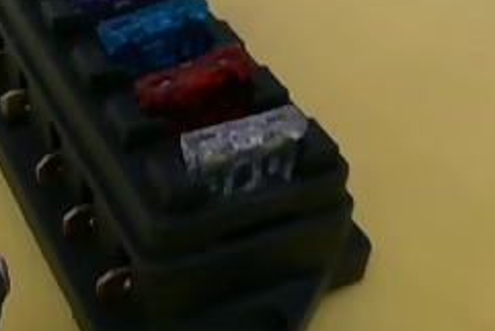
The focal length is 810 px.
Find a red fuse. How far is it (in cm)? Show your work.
Position in the image: (202, 91)
Edge pixels: (141, 111), (249, 75)
Span in pixels = √((249 - 141)² + (111 - 75)²) = 114 px
Actual span ≈ 1.8 cm
Depth = focal length × actual span / span in pixels = 810 × 1.8 / 114 = 12.8 cm
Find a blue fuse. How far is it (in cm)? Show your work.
Position in the image: (148, 40)
Edge pixels: (107, 55), (209, 17)
Span in pixels = √((209 - 107)² + (55 - 17)²) = 109 px
Actual span ≈ 2.0 cm
Depth = focal length × actual span / span in pixels = 810 × 2.0 / 109 = 14.9 cm
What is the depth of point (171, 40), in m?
0.140
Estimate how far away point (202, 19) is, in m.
0.142
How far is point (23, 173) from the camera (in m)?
0.150
